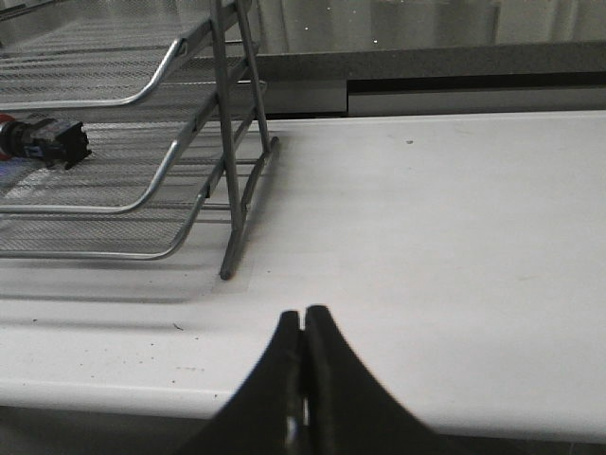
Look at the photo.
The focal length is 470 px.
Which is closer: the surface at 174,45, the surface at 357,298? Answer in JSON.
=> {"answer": "surface at 174,45"}
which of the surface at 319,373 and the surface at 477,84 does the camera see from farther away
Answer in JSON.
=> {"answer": "surface at 477,84"}
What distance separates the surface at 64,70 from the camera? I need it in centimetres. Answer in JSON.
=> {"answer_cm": 39.8}
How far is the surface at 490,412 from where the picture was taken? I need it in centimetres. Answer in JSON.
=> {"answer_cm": 28.2}
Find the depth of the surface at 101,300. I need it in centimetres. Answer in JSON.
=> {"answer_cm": 38.8}
